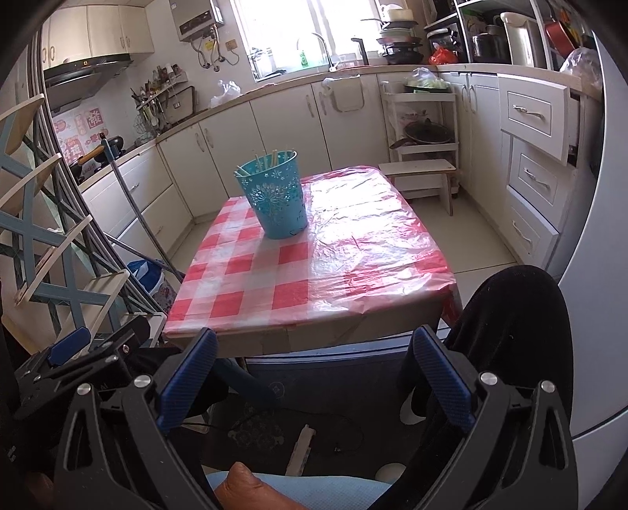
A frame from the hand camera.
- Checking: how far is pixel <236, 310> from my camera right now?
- around 37.6 cm
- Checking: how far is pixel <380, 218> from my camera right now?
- around 47.9 cm
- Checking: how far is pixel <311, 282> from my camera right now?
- around 38.8 cm
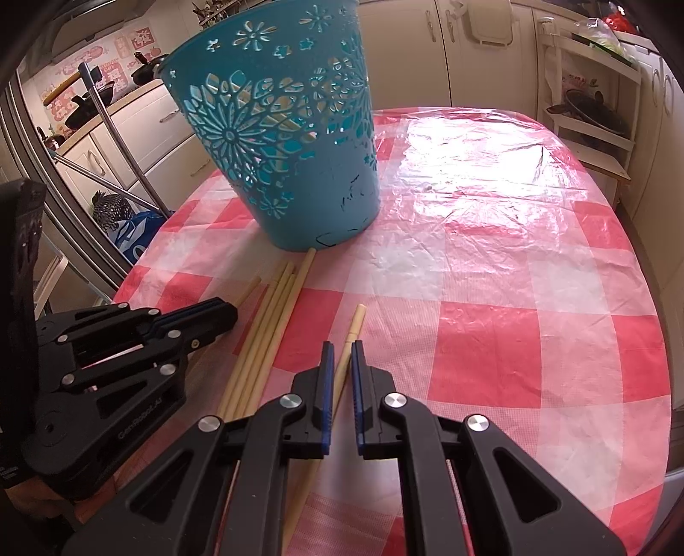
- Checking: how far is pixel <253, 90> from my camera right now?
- around 9.1 cm
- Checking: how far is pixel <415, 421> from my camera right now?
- around 6.8 cm
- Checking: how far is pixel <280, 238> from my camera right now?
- around 18.5 cm
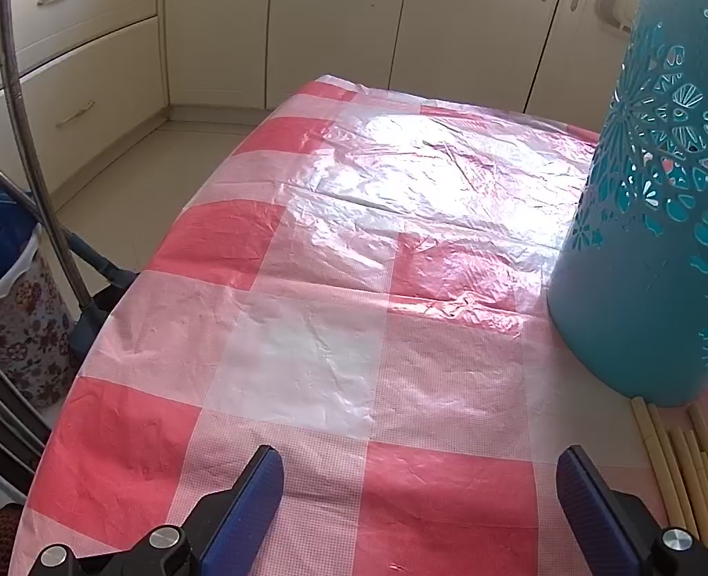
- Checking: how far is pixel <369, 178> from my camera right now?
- around 24.3 cm
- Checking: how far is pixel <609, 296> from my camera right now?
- around 13.9 cm
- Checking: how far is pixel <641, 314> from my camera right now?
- around 12.8 cm
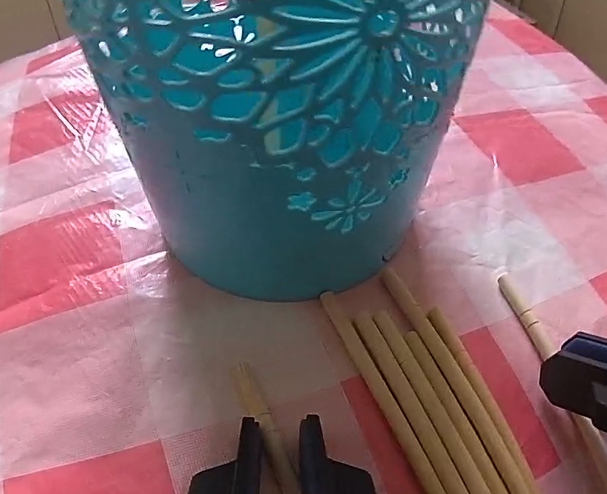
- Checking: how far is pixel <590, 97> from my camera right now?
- around 25.6 cm
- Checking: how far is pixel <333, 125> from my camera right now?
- around 9.5 cm
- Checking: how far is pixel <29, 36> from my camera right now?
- around 89.6 cm
